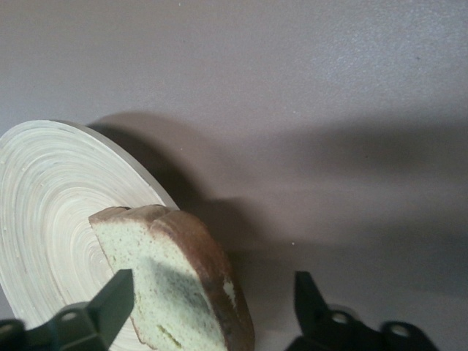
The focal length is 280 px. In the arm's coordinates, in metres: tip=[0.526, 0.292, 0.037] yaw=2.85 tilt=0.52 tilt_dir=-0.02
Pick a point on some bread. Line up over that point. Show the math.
Bread: at (172, 286)
Spot straight below the gripper: (217, 279)
Gap right in the image ~ -0.014 m
Gap up in the image ~ 0.005 m (as if seen from straight overhead; perspective puts the point's pixel below the landing spot)
Image right, in the arm's axes = (cos(yaw), sin(yaw)) = (cos(2.85), sin(2.85)) = (-0.958, 0.287)
Image up, in the arm's axes = (-sin(yaw), cos(yaw)) = (-0.287, -0.958)
Move = gap right * image right + gap up * image up = -0.014 * (-0.958, 0.287) + 0.005 * (-0.287, -0.958) = (0.012, -0.009) m
Goal = tip + move = (0.526, 0.292) + (0.012, -0.009) = (0.538, 0.283) m
Length of the move = sqrt(0.012**2 + (-0.009)**2) = 0.015 m
Lined up already (within 0.02 m)? 0.015 < 0.02, so yes
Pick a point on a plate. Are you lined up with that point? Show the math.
Plate: at (51, 205)
Spot straight below the gripper: (217, 279)
Gap right in the image ~ -0.207 m
Gap up in the image ~ 0.004 m
Image right, in the arm's axes = (cos(yaw), sin(yaw)) = (cos(2.85), sin(2.85)) = (-0.958, 0.287)
Image up, in the arm's axes = (-sin(yaw), cos(yaw)) = (-0.287, -0.958)
Move = gap right * image right + gap up * image up = -0.207 * (-0.958, 0.287) + 0.004 * (-0.287, -0.958) = (0.197, -0.063) m
Goal = tip + move = (0.526, 0.292) + (0.197, -0.063) = (0.723, 0.229) m
Length of the move = sqrt(0.197**2 + (-0.063)**2) = 0.207 m
Lined up (within 0.02 m)? 0.207 >= 0.02, so no
